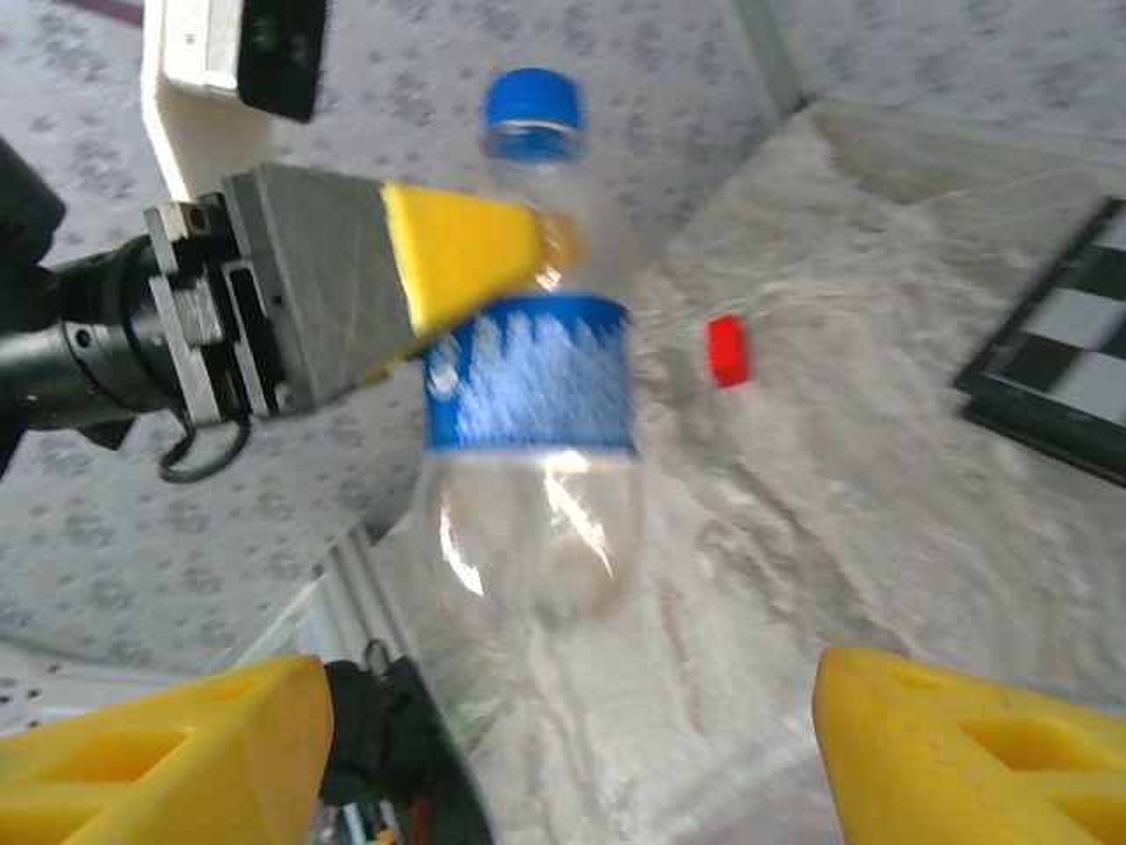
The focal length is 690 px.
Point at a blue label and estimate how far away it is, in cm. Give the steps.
Location: (533, 374)
Opposite edges: (424, 371), (628, 371)
Apparent size = 628 - 424 = 204 px
Physical size ≈ 5.4 cm
Depth = focal length × physical size / apparent size = 690 × 5.4 / 204 = 18.3 cm
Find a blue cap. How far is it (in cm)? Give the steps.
Location: (530, 92)
Opposite edges: (486, 95), (579, 99)
Apparent size = √((579 - 486)² + (99 - 95)²) = 93 px
Physical size ≈ 2.7 cm
Depth = focal length × physical size / apparent size = 690 × 2.7 / 93 = 20.0 cm
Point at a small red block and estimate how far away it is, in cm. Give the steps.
Location: (729, 347)
Opposite edges: (724, 316), (733, 384)
Apparent size = √((733 - 724)² + (384 - 316)²) = 69 px
Physical size ≈ 6.5 cm
Depth = focal length × physical size / apparent size = 690 × 6.5 / 69 = 65.0 cm
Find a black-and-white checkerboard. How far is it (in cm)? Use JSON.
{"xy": [1045, 382], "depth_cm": 43.5}
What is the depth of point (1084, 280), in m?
0.456
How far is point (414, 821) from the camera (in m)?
0.547
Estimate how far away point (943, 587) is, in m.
0.442
